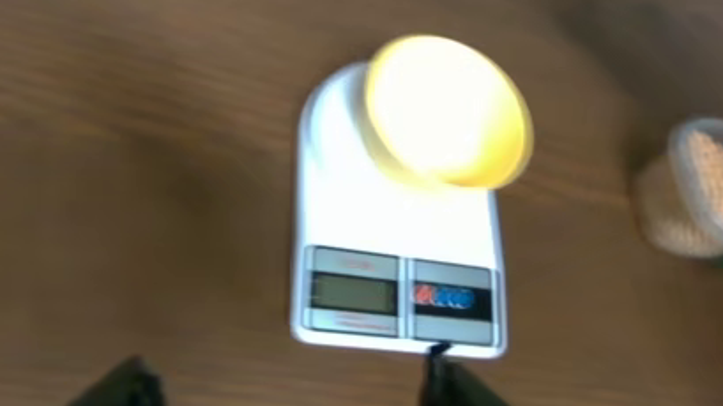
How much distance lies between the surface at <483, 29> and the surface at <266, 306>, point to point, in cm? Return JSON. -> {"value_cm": 35.4}
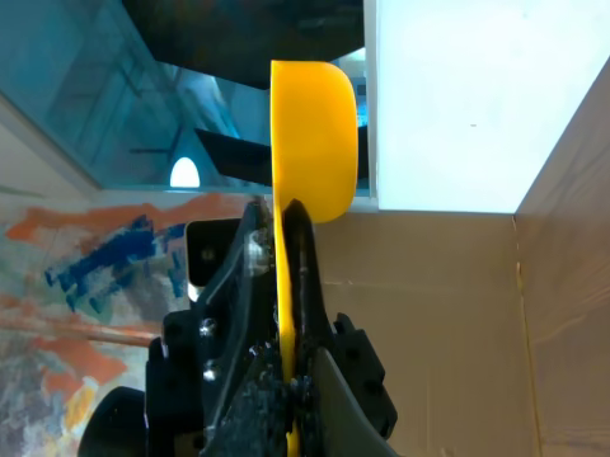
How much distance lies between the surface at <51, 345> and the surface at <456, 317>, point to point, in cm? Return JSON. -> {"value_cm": 108.5}
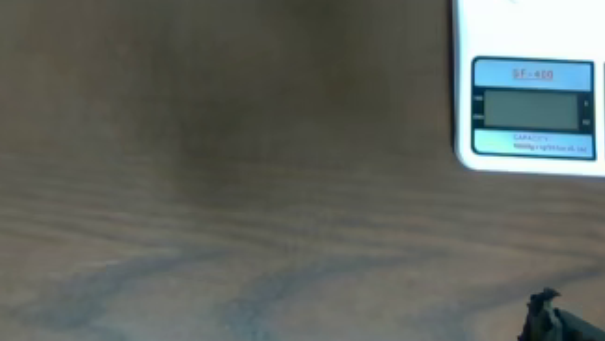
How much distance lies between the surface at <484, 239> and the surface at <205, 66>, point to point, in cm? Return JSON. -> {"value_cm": 18.6}
